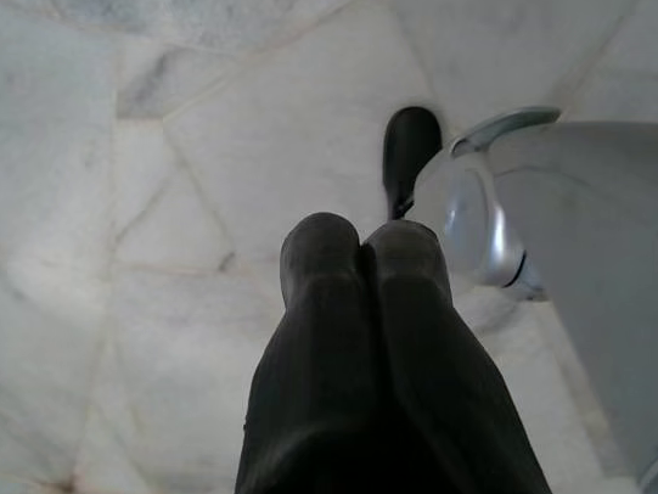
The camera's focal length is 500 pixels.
nearer the camera? point (346, 177) or point (148, 375)
Format: JSON
Answer: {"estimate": "point (346, 177)"}
Depth of point (86, 7) from the viewer, in cm? Roughly is fine. Format: JSON
Answer: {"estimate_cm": 56}
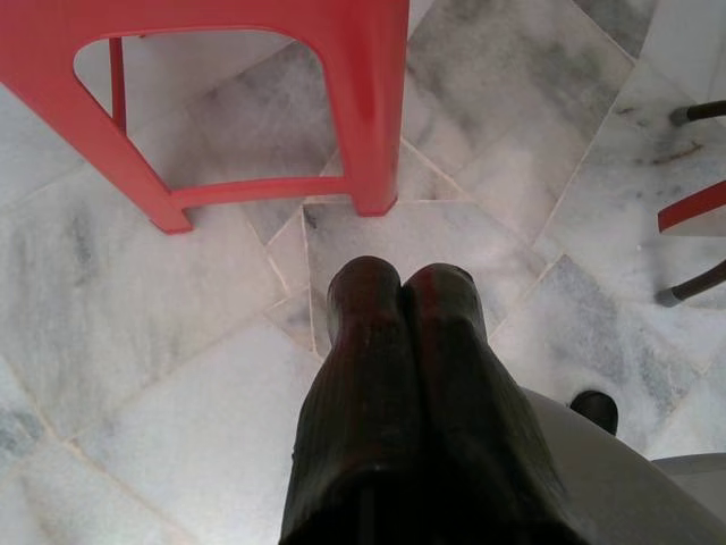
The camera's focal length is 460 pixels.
Depth of point (614, 181) from the viewer, in cm? Roughly is fine. Format: JSON
Answer: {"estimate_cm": 68}
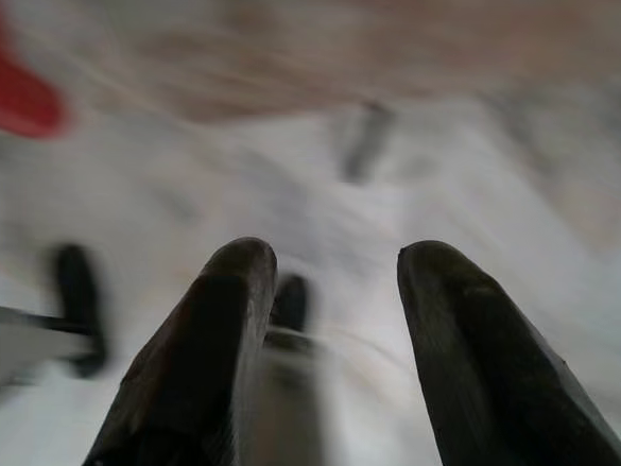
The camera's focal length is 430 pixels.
Depth of point (360, 384) from the viewer, in cm? Roughly is fine. Format: JSON
Answer: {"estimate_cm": 63}
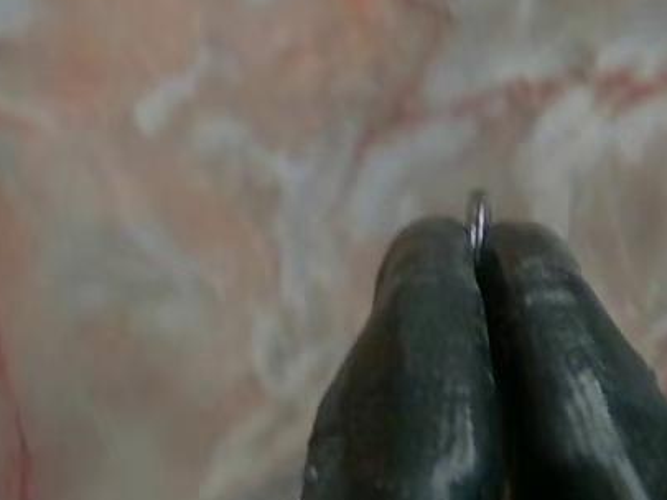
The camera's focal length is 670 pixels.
Depth of point (27, 216) from the viewer, in cm? Roughly is fine. Format: JSON
Answer: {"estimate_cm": 19}
